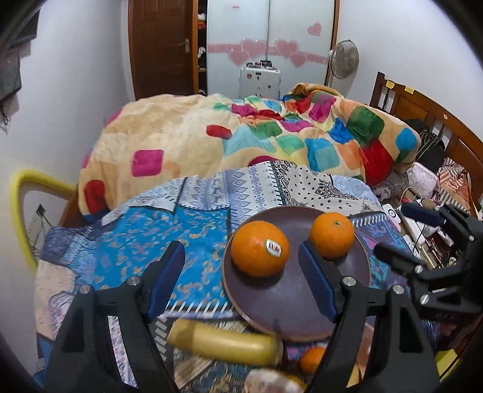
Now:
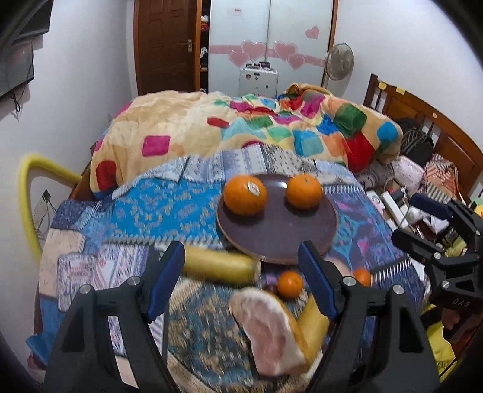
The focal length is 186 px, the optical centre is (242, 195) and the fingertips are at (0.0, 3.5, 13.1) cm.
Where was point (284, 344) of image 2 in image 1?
out of view
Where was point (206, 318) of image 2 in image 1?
out of view
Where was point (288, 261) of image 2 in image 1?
[315, 337]
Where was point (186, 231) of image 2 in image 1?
[186, 294]
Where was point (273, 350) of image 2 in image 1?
out of view
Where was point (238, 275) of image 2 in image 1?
[255, 358]
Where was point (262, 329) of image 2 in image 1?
out of view
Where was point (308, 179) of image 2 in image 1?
[339, 222]
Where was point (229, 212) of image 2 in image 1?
[239, 272]
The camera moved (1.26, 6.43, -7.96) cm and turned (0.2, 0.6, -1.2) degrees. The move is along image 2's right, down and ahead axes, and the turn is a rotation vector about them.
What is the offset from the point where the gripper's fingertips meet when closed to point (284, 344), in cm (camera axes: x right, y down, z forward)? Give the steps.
In image 1: out of view, so can't triangulate
Depth by eye ≈ 12.1 cm
Right of the camera ≈ 3.8 cm
Down from the camera ≈ 13.1 cm
Offset = (right, down, depth) - fingertips = (3.8, 13.1, 12.1) - (0.0, 3.5, 13.1) = (3.8, 9.6, -1.0) cm
Would closing now pinch that exact spot? no
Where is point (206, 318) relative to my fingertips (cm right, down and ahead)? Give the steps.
In image 1: out of view, so can't triangulate
Depth by eye ≈ 18.2 cm
Right of the camera ≈ -4.3 cm
Down from the camera ≈ 14.5 cm
Offset = (right, down, depth) - fingertips = (-4.3, 14.5, 18.2) - (0.0, 3.5, 13.1) = (-4.3, 11.0, 5.1) cm
Would closing now pinch that exact spot? no
